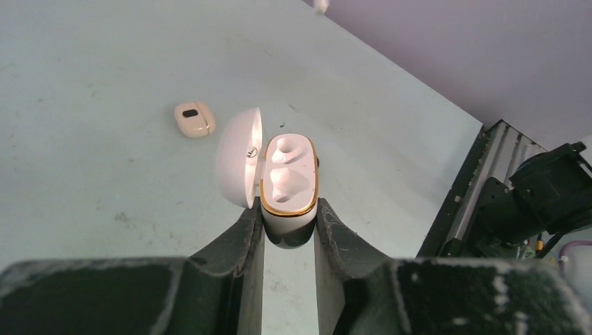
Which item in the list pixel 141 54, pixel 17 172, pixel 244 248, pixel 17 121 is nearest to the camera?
pixel 244 248

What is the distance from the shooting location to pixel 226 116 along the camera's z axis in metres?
0.42

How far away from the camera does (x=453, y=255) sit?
15.10 inches

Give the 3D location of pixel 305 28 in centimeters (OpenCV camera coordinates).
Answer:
(1.5, -29.7, 63.7)

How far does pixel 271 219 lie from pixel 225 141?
1.34 inches

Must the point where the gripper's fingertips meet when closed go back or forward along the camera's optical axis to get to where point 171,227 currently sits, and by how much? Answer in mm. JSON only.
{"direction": "forward", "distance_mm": 157}

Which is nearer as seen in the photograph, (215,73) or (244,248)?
(244,248)

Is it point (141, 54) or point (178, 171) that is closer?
point (178, 171)

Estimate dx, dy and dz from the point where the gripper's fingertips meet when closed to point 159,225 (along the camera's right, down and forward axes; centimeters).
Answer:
(-13.9, 4.1, 15.5)

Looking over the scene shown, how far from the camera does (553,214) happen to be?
0.33m

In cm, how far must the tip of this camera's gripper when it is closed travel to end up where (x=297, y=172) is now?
3.2

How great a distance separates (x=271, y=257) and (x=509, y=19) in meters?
0.60

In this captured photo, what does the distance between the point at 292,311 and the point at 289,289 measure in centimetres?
2.1

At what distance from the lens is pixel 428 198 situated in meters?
0.44

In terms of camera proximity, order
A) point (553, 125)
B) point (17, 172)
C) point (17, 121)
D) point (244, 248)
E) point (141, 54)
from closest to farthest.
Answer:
point (244, 248) → point (17, 172) → point (17, 121) → point (141, 54) → point (553, 125)

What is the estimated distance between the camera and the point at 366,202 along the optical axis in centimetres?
40.2

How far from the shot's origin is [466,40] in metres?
0.60

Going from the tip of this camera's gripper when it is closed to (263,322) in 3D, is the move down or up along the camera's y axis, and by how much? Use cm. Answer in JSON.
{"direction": "down", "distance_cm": 12.6}

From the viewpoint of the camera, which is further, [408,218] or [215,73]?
[215,73]

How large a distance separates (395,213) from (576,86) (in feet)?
1.47

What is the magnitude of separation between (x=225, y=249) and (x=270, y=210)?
2.7 cm

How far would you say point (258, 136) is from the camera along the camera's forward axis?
0.13m

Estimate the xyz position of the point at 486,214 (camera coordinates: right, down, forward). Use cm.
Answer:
(26.6, 6.5, 41.9)

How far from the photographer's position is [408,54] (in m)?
0.68

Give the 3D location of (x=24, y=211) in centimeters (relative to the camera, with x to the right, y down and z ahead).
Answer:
(-25.4, 4.0, 27.6)

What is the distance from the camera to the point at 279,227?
4.37 inches

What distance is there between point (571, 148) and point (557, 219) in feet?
0.26
